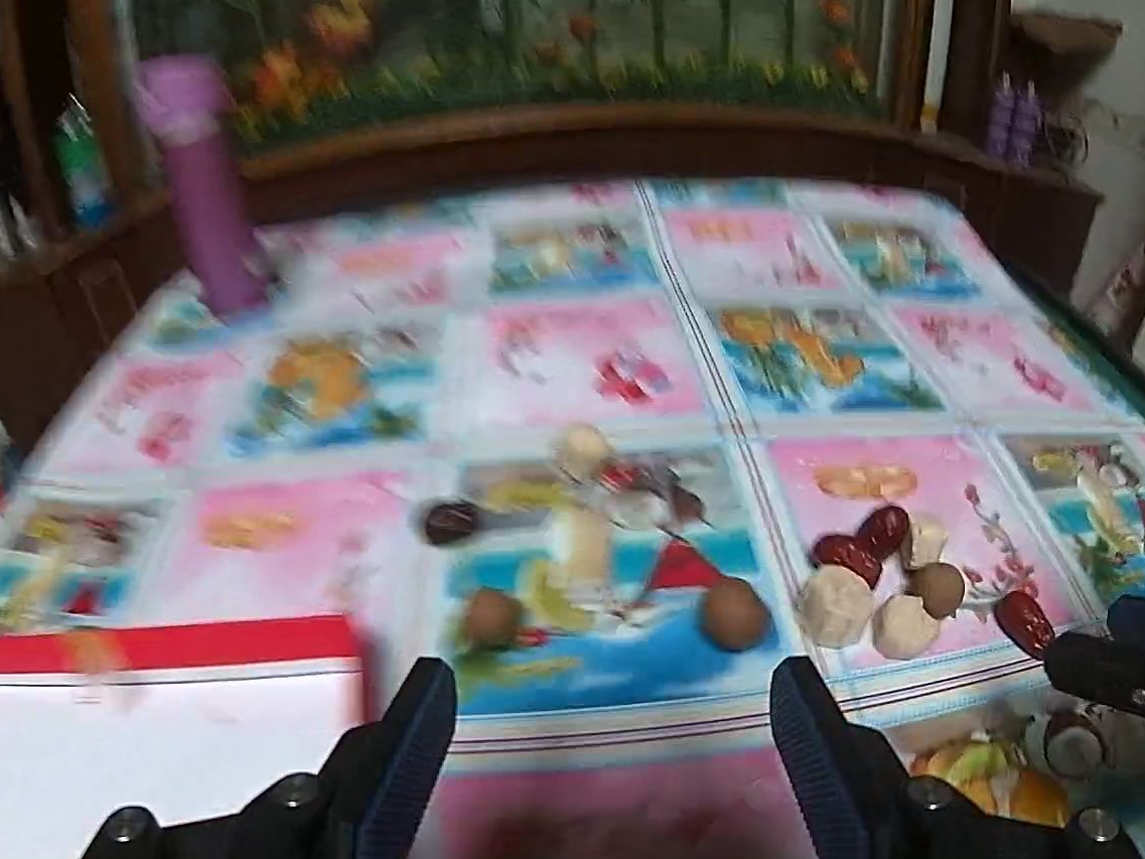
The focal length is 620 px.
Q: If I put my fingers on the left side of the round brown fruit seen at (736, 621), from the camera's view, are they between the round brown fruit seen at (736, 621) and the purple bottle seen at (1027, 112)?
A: No
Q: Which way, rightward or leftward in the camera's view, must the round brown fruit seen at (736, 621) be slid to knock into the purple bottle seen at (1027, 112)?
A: Rightward
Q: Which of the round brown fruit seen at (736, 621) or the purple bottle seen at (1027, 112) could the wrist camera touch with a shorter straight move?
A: The round brown fruit
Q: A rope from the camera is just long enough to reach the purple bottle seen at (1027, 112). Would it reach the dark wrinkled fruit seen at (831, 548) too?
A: Yes
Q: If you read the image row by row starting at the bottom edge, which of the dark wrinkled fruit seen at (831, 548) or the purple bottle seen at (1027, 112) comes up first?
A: The dark wrinkled fruit
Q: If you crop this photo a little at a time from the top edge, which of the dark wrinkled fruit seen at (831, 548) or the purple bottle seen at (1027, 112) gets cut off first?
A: The purple bottle
